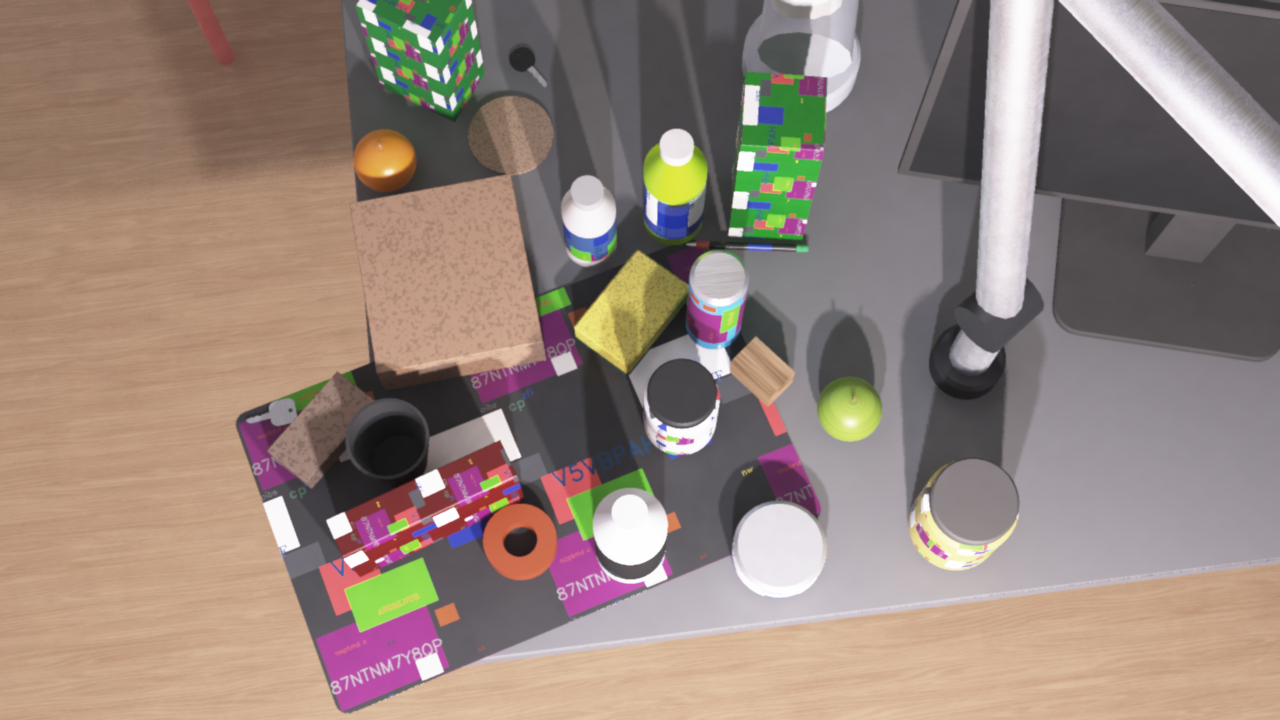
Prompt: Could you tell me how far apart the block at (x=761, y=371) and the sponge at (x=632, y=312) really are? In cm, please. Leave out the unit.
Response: 13

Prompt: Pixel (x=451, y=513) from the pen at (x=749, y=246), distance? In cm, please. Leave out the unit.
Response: 40

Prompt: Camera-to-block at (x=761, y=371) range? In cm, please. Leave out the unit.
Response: 157

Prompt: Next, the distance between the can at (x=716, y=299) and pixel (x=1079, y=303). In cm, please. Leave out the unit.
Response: 38

